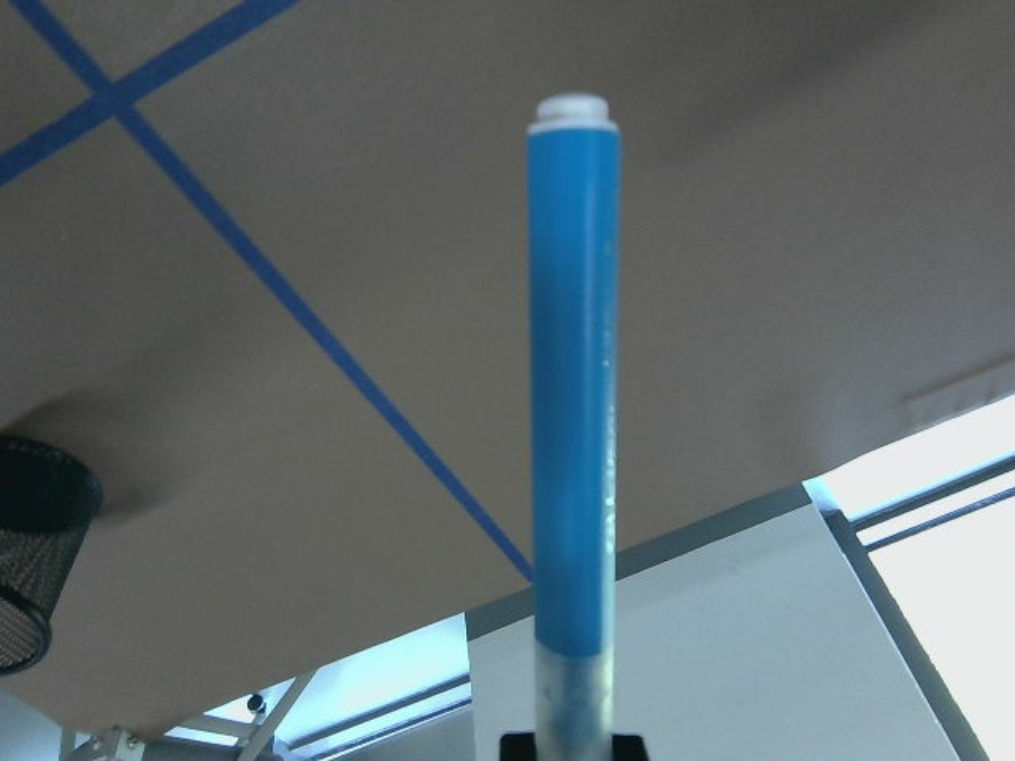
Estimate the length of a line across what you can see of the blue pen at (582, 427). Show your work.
Physical size ~ 1.2 cm
Opposite edges: (533, 427), (614, 427)
Size in pixels = 614 - 533 = 81 px
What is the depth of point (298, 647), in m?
0.567
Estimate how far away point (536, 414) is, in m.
0.110
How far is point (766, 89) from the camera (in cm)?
33.0
